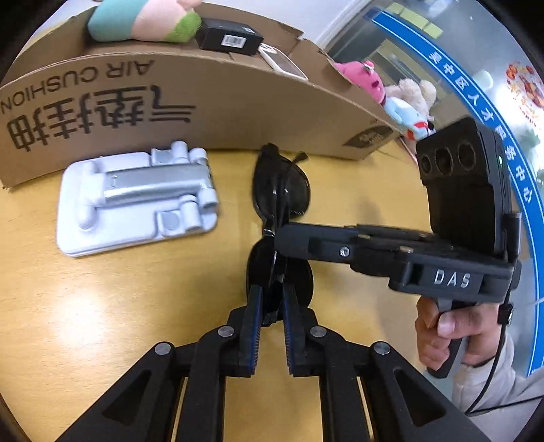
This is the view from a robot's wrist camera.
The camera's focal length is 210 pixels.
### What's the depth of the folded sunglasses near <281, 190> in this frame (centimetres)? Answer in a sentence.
The folded sunglasses near <281, 190> is at a depth of 14.4 cm.

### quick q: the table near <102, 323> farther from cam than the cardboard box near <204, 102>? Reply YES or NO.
NO

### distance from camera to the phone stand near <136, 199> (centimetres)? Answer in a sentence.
The range from the camera to the phone stand near <136, 199> is 10.1 cm.

